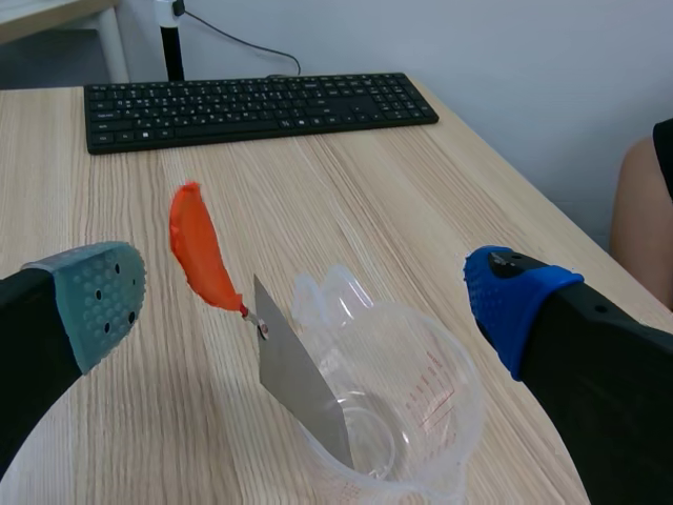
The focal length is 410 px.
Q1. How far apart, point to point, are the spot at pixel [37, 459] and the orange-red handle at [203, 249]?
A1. 220 mm.

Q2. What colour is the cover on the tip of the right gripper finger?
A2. The cover on the right gripper finger is blue.

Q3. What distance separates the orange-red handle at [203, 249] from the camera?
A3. 102 mm.

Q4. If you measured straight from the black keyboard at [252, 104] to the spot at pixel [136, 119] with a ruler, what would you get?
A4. 129 mm.

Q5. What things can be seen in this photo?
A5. In view are a keyboard, a clear plastic measuring cup, a flat metal blade with a handle, two covered gripper fingers, a wooden table and part of a person's arm or leg.

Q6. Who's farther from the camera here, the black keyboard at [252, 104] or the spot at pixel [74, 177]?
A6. The black keyboard at [252, 104].

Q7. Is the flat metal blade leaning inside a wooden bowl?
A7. No, the blade is resting in a clear plastic cup, not a wooden bowl.

